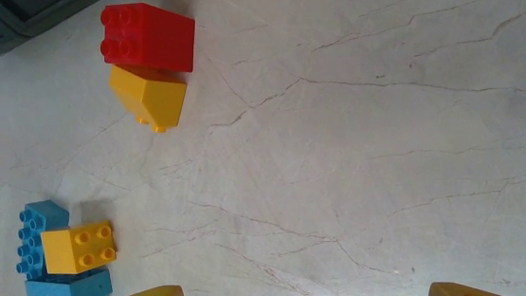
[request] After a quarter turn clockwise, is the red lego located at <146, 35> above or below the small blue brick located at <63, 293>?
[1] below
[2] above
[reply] 1
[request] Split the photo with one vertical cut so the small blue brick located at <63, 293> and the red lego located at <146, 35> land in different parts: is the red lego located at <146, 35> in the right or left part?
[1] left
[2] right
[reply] 2
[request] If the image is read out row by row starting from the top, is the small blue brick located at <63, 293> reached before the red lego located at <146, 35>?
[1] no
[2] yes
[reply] 1
